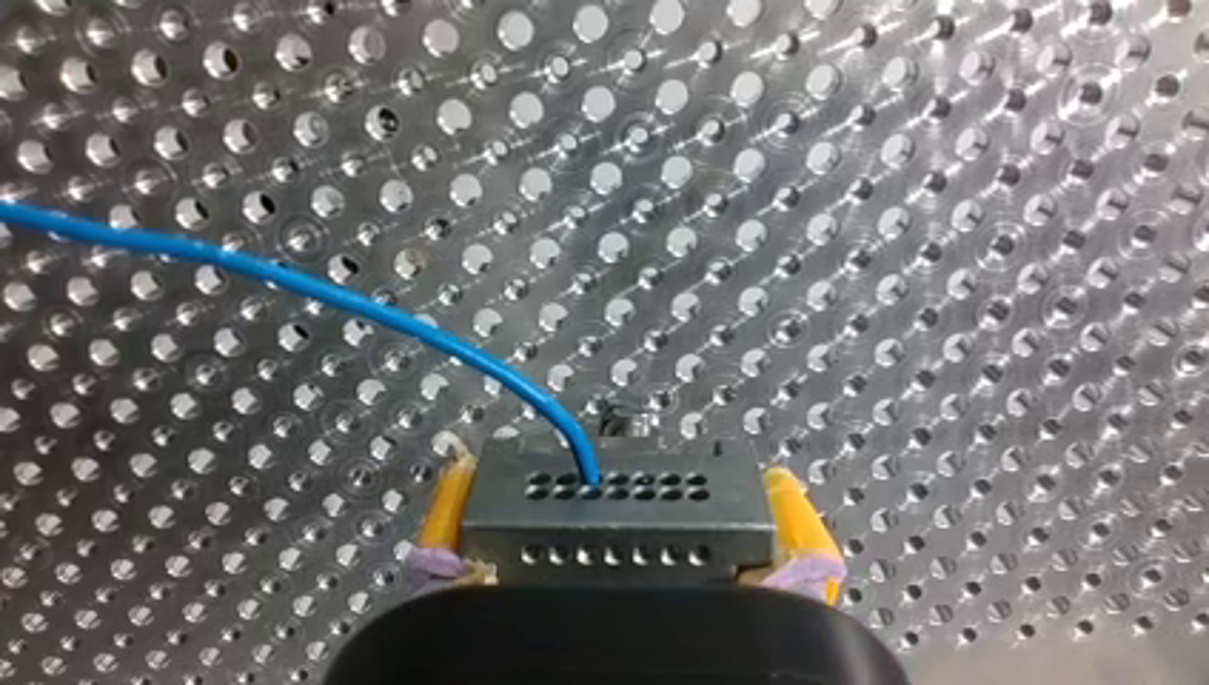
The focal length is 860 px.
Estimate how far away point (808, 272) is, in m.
0.251
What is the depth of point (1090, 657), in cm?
30.4
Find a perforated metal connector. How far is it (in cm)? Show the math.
Location: (668, 526)
Endpoints: (469, 510), (768, 510)
Span in pixels = 768 - 469 = 299 px
Actual span: about 4.3 cm
Distance = focal length * actual span / span in pixels = 860 * 4.3 / 299 = 12.4 cm
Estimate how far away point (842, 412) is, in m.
0.268
